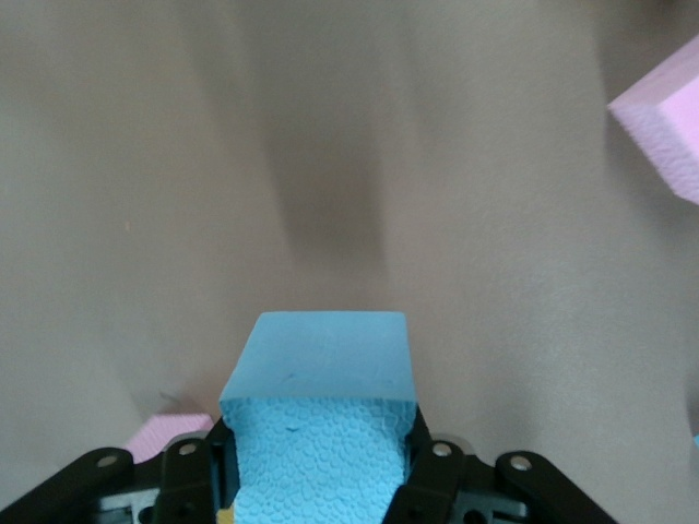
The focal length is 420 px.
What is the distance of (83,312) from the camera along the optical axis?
34.9cm

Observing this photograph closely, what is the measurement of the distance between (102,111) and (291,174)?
13.8 centimetres

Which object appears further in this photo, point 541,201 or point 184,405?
point 184,405

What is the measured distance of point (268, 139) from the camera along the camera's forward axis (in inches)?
10.18

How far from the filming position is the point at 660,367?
0.250 metres

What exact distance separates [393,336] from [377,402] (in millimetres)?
37

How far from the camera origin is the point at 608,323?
0.814 ft

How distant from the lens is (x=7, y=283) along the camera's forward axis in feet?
1.178

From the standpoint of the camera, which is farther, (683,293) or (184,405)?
(184,405)

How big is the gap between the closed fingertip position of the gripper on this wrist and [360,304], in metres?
0.126

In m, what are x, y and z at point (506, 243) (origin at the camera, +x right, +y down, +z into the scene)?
(0.089, -0.013, 0.247)

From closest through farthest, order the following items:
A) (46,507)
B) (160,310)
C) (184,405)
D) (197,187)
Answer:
1. (46,507)
2. (197,187)
3. (160,310)
4. (184,405)

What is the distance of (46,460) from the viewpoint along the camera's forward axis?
0.436 metres

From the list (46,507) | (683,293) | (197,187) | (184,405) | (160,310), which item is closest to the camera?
(46,507)

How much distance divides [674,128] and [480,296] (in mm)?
132

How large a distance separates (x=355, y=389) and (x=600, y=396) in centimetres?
21.5

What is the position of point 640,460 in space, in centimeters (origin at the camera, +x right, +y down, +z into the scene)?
(18.8, 12.6, 27.4)

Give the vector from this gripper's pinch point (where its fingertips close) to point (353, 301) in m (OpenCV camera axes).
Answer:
(0.011, -0.039, 0.120)

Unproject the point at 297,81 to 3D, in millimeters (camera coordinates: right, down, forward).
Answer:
(-32, -107, 242)

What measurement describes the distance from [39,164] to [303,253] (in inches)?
8.23

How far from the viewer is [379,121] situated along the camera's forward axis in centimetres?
24.0

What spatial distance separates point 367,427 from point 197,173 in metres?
0.218

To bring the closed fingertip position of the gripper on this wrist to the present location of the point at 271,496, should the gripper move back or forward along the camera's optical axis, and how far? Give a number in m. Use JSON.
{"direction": "back", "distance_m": 0.035}

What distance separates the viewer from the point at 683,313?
9.31 inches

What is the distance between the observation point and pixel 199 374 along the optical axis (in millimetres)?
342

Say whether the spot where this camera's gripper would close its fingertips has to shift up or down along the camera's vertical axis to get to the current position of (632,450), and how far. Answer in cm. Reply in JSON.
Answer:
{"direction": "down", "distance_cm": 5.7}

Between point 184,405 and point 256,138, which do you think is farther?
point 184,405
